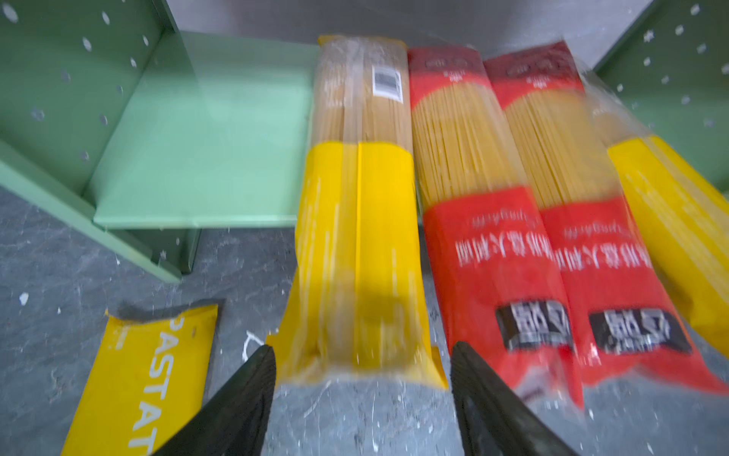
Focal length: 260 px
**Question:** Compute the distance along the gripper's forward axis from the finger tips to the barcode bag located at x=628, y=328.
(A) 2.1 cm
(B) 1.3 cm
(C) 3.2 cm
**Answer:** C

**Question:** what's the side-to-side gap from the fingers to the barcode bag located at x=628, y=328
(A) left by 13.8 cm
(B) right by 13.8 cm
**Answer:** B

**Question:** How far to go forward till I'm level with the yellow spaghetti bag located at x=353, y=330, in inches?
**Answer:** 0.7 in.

